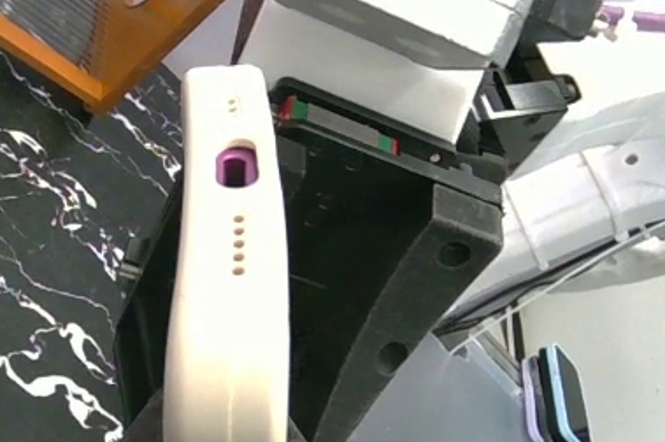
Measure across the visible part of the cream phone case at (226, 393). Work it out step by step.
True size ≈ 1.2 cm
Opposite edges: (165, 393), (286, 393)
Size in pixels = 286 − 165 = 121 px
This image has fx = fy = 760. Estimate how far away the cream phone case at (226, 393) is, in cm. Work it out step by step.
Distance = focal length × true size / size in pixels = 760 × 1.2 / 121 = 7.5 cm
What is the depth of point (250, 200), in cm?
9.0
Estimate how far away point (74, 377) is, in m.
0.47
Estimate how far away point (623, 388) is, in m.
2.59
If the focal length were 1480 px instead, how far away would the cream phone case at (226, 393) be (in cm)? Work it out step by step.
Distance = focal length × true size / size in pixels = 1480 × 1.2 / 121 = 14.7 cm
